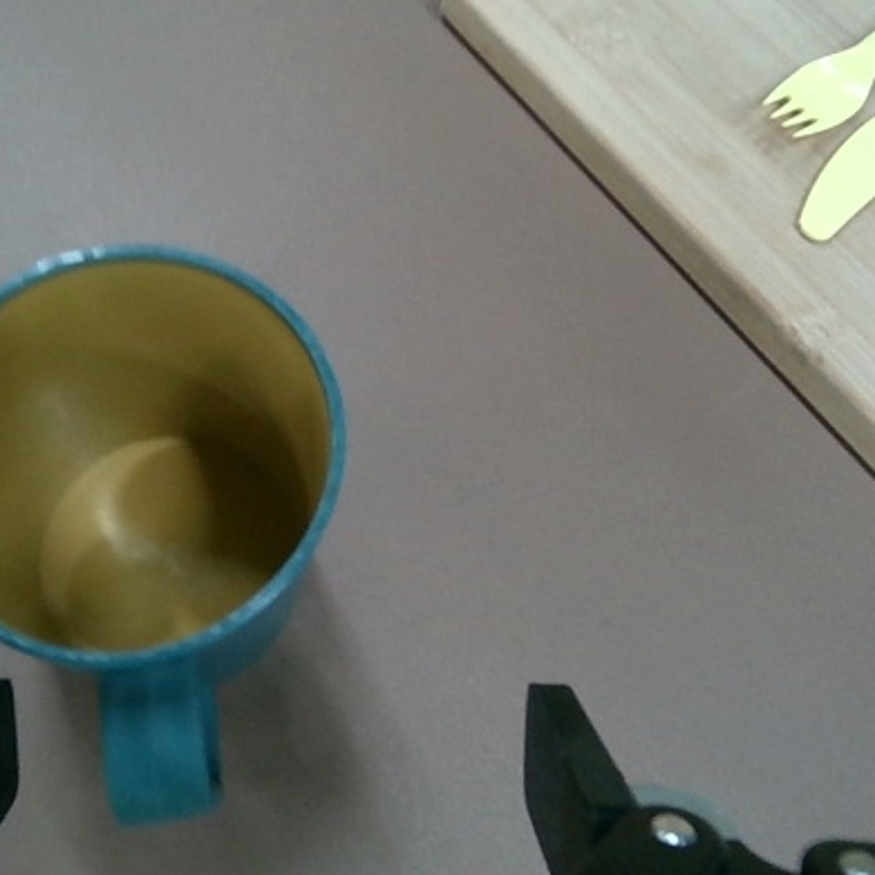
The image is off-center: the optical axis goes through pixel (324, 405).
<question>Relative to the gripper's fingertips, what are the x, y and z of the cup? Camera axes x right, y forward, z up; units m.</question>
<answer>(-0.046, 0.076, 0.053)</answer>
